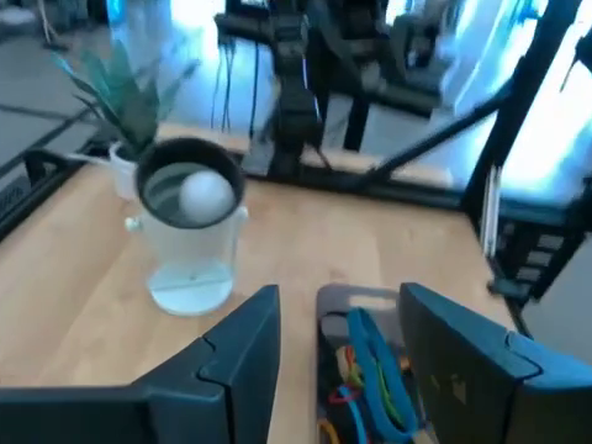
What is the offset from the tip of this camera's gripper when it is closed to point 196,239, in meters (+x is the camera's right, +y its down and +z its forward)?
(-0.108, -0.003, 0.281)

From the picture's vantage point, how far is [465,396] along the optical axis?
72 mm

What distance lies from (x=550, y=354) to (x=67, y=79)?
3.978m

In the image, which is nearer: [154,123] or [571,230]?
[154,123]

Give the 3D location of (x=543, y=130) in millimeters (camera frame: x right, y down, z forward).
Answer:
(2106, -783, 3359)

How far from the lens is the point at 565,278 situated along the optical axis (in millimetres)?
2012

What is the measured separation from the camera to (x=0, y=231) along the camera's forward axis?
54.5 cm

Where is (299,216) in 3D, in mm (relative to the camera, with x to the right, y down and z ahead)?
(5, -9, 689)

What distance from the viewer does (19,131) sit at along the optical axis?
256.0 centimetres

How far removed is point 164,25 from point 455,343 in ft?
14.686

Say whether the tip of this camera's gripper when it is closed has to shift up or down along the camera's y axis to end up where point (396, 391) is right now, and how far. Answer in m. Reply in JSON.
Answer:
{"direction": "down", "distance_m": 0.147}

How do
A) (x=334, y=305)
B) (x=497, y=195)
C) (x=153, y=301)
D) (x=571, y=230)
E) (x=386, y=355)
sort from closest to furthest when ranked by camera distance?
(x=386, y=355) < (x=334, y=305) < (x=153, y=301) < (x=497, y=195) < (x=571, y=230)

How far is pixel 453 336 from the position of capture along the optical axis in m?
0.075

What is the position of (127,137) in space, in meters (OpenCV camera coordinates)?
(-0.249, -0.125, 0.593)

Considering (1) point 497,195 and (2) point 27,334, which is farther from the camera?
(1) point 497,195

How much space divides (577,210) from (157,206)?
2.618ft

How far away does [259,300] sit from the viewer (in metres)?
0.095

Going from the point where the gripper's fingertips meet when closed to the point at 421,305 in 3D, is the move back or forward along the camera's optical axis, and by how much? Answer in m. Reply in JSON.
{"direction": "back", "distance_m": 0.020}

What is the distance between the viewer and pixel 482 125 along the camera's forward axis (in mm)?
677

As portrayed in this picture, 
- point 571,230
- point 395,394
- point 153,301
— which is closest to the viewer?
point 395,394

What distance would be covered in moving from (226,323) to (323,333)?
0.407 meters

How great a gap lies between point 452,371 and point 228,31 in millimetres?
1361

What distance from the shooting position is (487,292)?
598mm

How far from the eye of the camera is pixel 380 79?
1.413 feet

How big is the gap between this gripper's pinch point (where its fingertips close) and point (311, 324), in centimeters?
41.0

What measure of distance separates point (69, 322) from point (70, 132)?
8.524 ft
